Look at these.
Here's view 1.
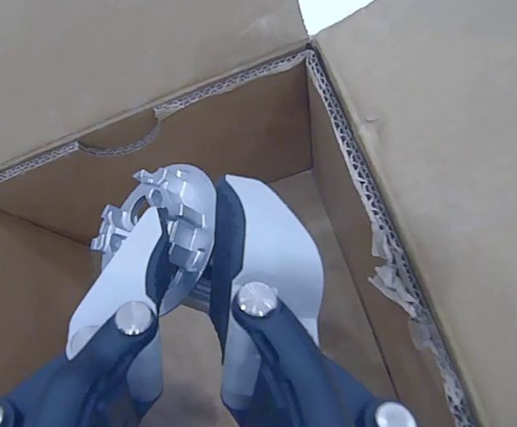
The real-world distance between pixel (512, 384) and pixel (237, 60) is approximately 7.1 inches.
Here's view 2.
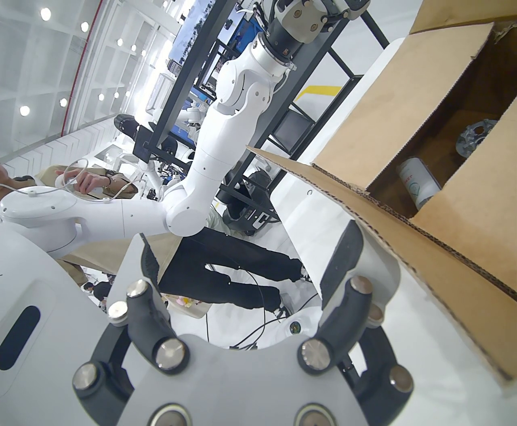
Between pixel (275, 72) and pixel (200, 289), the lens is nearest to pixel (275, 72).
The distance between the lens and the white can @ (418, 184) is 10.7 inches.
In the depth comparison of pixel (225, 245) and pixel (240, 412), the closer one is pixel (240, 412).
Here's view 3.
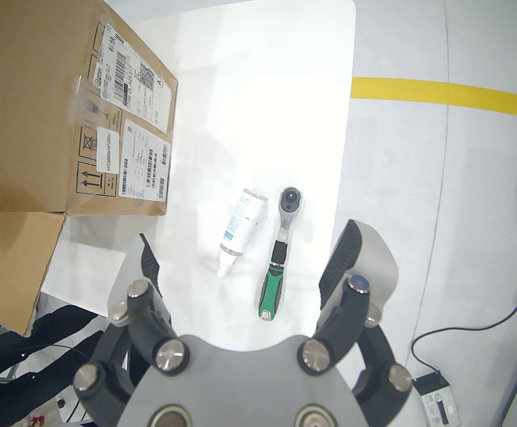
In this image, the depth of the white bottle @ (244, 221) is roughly 11.0 inches.
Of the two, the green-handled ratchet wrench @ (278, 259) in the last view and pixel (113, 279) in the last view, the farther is pixel (113, 279) in the last view.
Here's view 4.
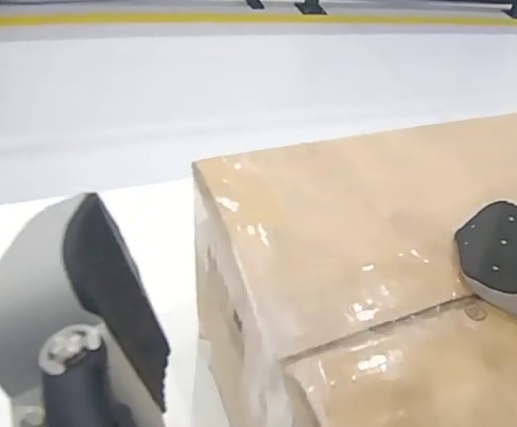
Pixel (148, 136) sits 62.8 inches from the camera.
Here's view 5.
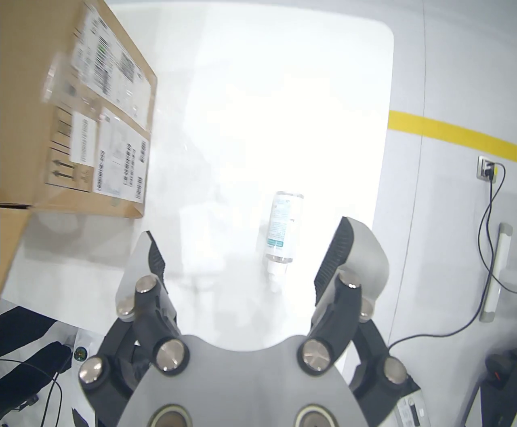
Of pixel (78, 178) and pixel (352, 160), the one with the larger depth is pixel (352, 160).
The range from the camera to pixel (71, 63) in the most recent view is 6.6 inches.
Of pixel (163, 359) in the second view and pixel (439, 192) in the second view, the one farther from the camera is pixel (439, 192) in the second view.
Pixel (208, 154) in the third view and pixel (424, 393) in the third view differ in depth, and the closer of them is pixel (208, 154) in the third view.
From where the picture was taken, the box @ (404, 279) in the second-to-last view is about 7.8 inches away.
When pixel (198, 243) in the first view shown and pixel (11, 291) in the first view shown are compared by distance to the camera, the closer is pixel (198, 243) in the first view shown.
